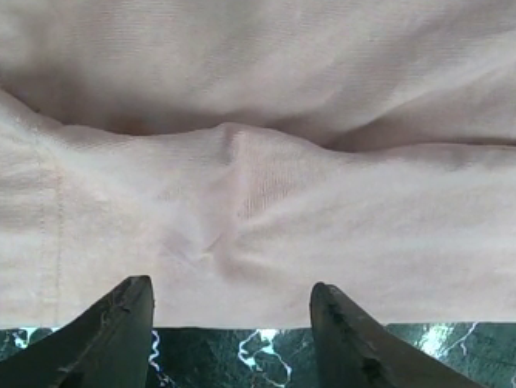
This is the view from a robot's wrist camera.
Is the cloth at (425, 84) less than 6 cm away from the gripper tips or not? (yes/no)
No
